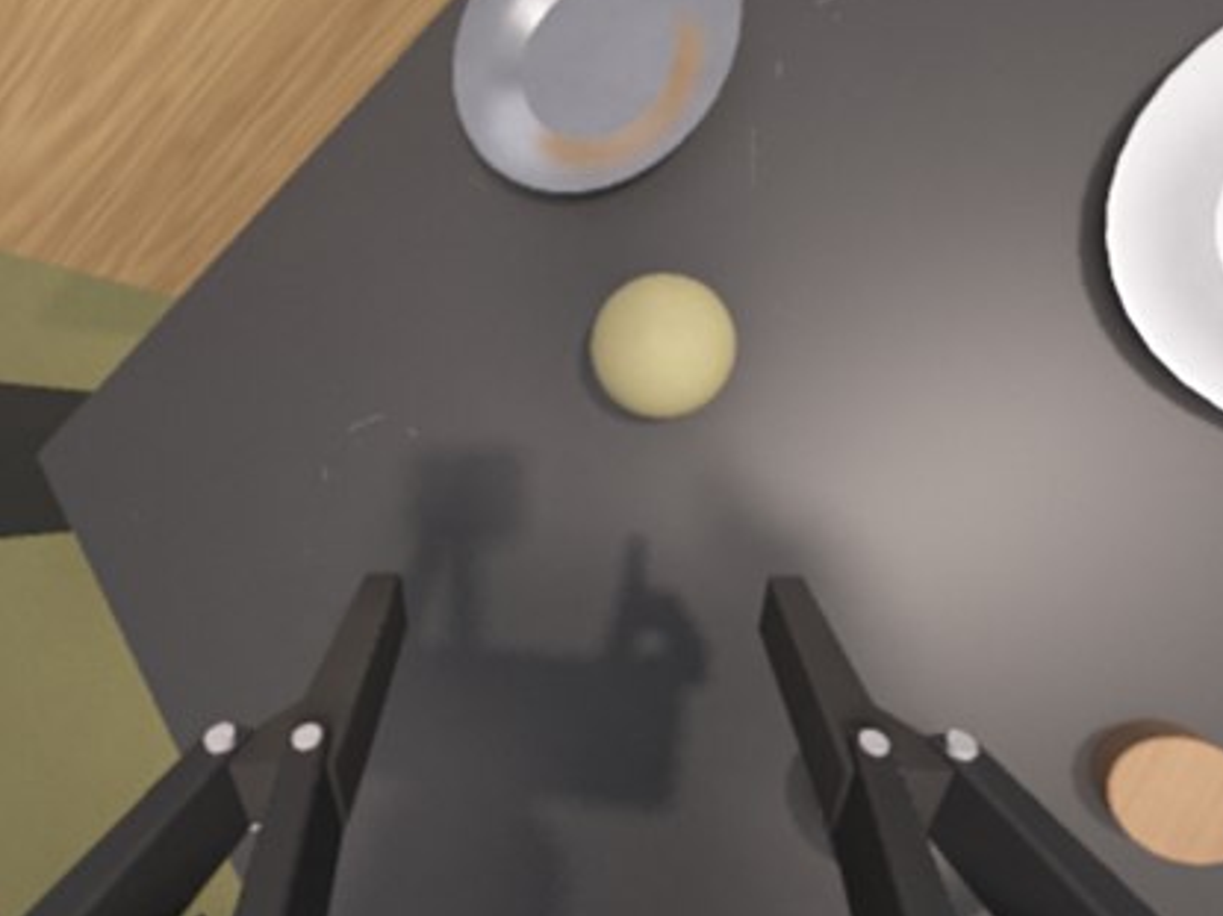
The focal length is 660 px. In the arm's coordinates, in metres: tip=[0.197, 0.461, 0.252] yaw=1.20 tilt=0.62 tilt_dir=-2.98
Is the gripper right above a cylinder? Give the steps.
Cylinder: at (1177, 790)
Spot straight below the gripper: (699, 528)
Gap right in the image ≈ 0.183 m
Gap up in the image ≈ -0.091 m
Image right, in the arm's axes = (cos(yaw), sin(yaw)) = (cos(1.20), sin(1.20)) = (0.362, 0.932)
Image up, in the arm's axes = (-sin(yaw), cos(yaw)) = (-0.932, 0.362)
Move = gap right × image right + gap up × image up = 0.183 × (0.362, 0.932) + (-0.091) × (-0.932, 0.362) = (0.151, 0.138) m
Target = tip + move = (0.197, 0.461) + (0.151, 0.138) = (0.348, 0.599) m
Length of the move = √(0.151² + 0.138²) = 0.205 m
Lined up (within 0.02 m)? 0.205 ≥ 0.02, so no
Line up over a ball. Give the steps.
Ball: at (664, 346)
Spot straight below the gripper: (699, 528)
Gap right in the image ≈ -0.005 m
Gap up in the image ≈ 0.083 m
Image right, in the arm's axes = (cos(yaw), sin(yaw)) = (cos(1.20), sin(1.20)) = (0.362, 0.932)
Image up, in the arm's axes = (-sin(yaw), cos(yaw)) = (-0.932, 0.362)
Move = gap right × image right + gap up × image up = -0.005 × (0.362, 0.932) + 0.083 × (-0.932, 0.362) = (-0.079, 0.025) m
Target = tip + move = (0.197, 0.461) + (-0.079, 0.025) = (0.118, 0.486) m
Length of the move = √((-0.079)² + 0.025²) = 0.083 m
Lined up before the move (within 0.02 m)? 0.083 ≥ 0.02, so no
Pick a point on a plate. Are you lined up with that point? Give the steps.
Plate: at (596, 39)
Spot straight below the gripper: (699, 528)
Gap right in the image ≈ -0.054 m
Gap up in the image ≈ 0.261 m
Image right, in the arm's axes = (cos(yaw), sin(yaw)) = (cos(1.20), sin(1.20)) = (0.362, 0.932)
Image up, in the arm's axes = (-sin(yaw), cos(yaw)) = (-0.932, 0.362)
Move = gap right × image right + gap up × image up = -0.054 × (0.362, 0.932) + 0.261 × (-0.932, 0.362) = (-0.263, 0.044) m
Target = tip + move = (0.197, 0.461) + (-0.263, 0.044) = (-0.066, 0.505) m
Length of the move = √((-0.263)² + 0.044²) = 0.267 m
Lined up (within 0.02 m)? 0.267 ≥ 0.02, so no
